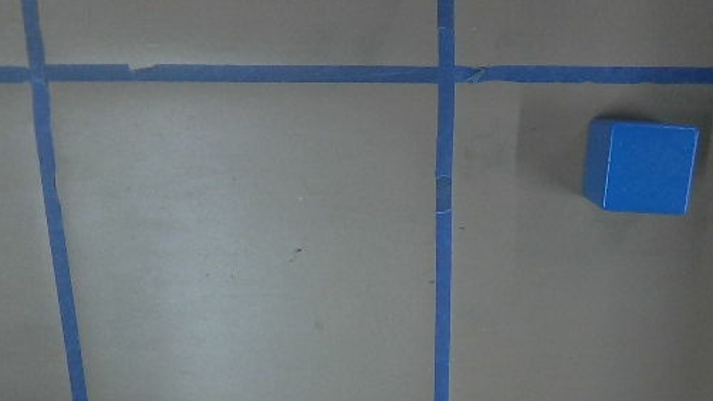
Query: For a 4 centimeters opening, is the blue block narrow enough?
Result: No
